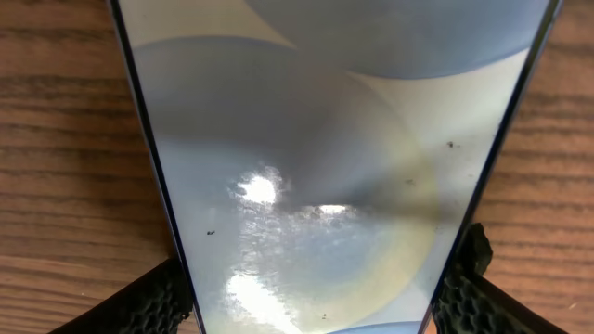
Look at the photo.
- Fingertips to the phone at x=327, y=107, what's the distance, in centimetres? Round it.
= 5
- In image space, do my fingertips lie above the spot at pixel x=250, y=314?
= yes
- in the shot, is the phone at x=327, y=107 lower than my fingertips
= no
